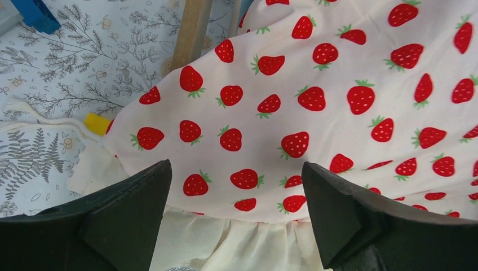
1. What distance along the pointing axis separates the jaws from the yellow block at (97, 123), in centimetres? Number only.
11.4
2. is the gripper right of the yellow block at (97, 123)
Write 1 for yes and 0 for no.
1
